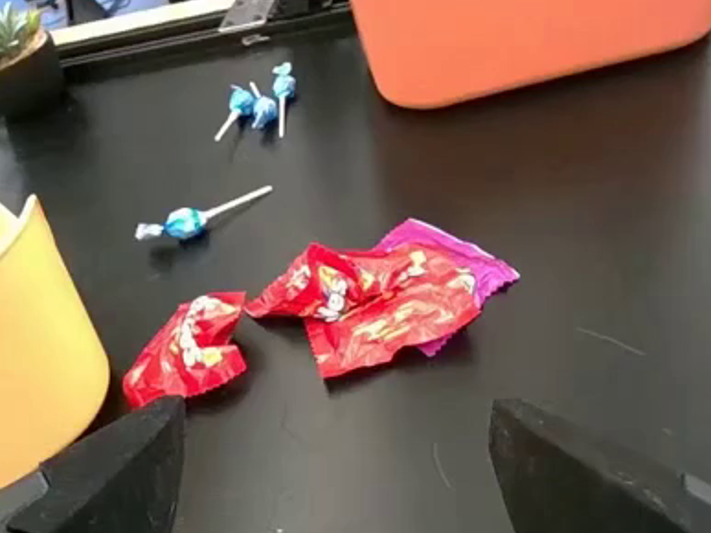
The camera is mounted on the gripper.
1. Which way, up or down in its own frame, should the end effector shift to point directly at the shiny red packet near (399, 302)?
To aim directly at the shiny red packet near (399, 302), the end effector must shift, in its own frame, down.
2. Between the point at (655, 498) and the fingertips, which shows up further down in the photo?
The point at (655, 498) is further down in the photo.
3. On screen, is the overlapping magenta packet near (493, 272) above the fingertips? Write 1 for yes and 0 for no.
1.
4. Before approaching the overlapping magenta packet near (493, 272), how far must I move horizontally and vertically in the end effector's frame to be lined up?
Move the gripper 9.9 cm right and 2.6 cm down.
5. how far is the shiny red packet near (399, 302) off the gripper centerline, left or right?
4.8 cm right, more or less.
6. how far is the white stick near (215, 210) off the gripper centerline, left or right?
6.0 cm left, more or less.
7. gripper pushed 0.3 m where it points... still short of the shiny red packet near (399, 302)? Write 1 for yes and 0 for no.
0
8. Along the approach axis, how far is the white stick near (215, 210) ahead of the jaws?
32.8 cm along the approach axis.
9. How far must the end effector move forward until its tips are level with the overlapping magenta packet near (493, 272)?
20.8 cm forward.
